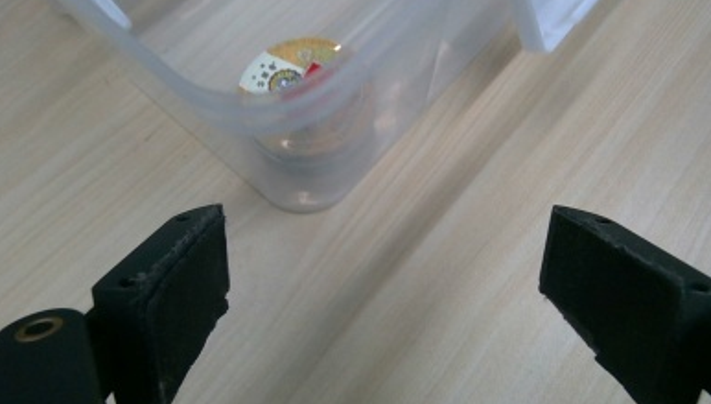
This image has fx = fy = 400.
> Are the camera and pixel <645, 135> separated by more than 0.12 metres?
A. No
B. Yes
B.
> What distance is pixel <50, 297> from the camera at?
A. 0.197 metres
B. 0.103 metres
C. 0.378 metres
A.
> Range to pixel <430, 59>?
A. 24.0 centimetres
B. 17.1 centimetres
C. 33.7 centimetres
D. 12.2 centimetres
A.
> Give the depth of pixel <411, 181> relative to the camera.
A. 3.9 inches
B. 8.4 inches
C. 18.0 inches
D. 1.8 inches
B.
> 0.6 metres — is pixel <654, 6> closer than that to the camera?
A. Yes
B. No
A.
